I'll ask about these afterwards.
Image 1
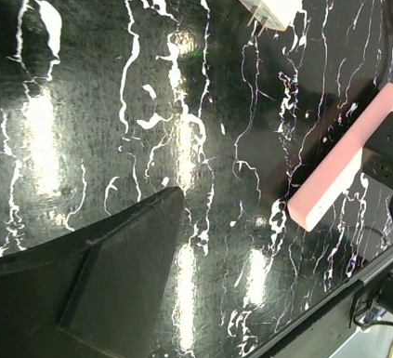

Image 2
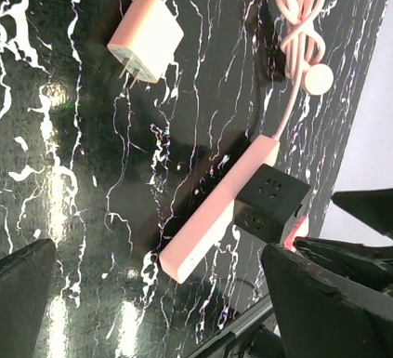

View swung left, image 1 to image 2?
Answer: No
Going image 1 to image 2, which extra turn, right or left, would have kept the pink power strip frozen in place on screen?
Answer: Left
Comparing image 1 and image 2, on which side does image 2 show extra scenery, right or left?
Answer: Right
